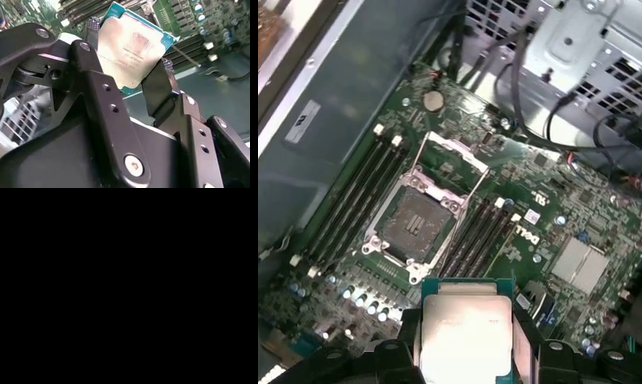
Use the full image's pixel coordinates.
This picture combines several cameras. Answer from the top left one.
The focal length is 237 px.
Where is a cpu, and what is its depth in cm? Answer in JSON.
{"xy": [133, 52], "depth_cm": 14.5}
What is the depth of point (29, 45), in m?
0.09
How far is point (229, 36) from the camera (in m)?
0.31
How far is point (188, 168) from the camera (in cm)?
7.4
